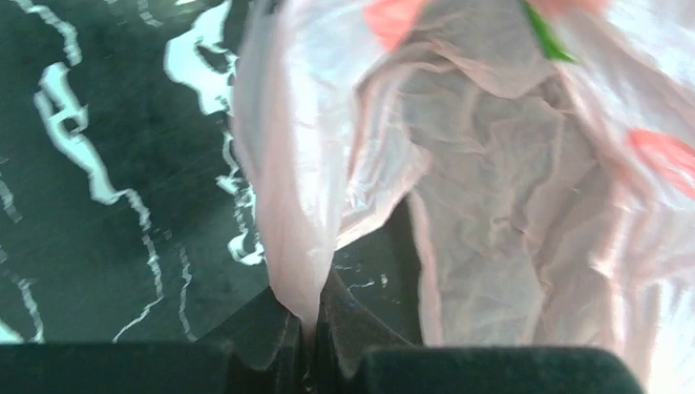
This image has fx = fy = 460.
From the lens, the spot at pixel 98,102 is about 6.2 inches away.
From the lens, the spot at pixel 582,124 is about 8.1 inches away.
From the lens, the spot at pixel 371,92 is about 7.1 inches away.
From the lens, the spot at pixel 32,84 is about 5.8 inches away.
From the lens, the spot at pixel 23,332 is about 6.7 inches away.
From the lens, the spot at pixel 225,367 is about 1.4 inches away.
